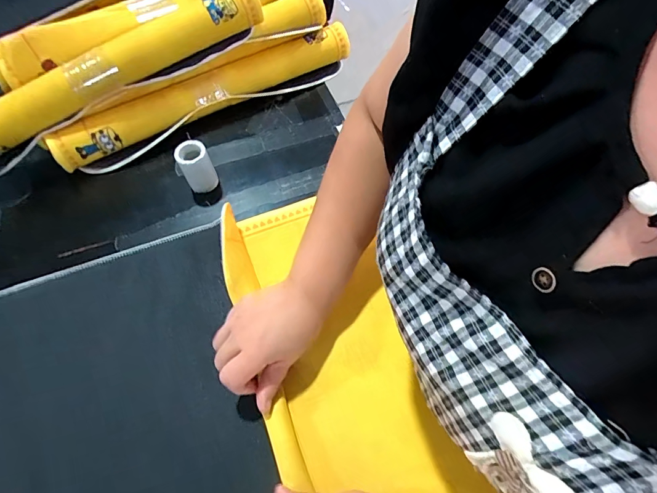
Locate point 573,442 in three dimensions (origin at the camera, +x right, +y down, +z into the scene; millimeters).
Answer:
(111, 88, 171)

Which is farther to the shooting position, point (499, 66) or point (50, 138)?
point (50, 138)

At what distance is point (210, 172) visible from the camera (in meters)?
0.56

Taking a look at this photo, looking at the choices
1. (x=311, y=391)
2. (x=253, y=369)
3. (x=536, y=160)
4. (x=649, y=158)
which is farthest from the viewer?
(x=311, y=391)

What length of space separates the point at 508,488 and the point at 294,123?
1.822 feet

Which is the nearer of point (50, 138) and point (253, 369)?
point (253, 369)

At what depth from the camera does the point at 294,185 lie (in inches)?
22.01

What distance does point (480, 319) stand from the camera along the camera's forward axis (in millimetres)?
216

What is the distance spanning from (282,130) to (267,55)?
0.436 feet

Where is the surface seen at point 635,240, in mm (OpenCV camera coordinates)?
(130, -2, 160)

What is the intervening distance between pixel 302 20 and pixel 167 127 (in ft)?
0.92

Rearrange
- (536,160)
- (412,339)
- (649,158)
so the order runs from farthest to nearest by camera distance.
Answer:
1. (412,339)
2. (536,160)
3. (649,158)

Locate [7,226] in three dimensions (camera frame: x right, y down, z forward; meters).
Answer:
(-0.448, -0.028, 0.528)

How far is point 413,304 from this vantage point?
0.834 ft

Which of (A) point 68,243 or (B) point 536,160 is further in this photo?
(A) point 68,243

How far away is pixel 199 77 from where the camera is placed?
1.943 ft

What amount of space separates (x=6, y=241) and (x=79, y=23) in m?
0.33

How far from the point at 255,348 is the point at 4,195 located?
486 mm

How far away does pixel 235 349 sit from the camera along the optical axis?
35.7 cm

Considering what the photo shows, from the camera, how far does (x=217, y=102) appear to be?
0.60 m

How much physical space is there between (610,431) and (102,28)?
0.74m

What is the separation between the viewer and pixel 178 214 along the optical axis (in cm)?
54.0

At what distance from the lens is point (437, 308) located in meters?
0.24
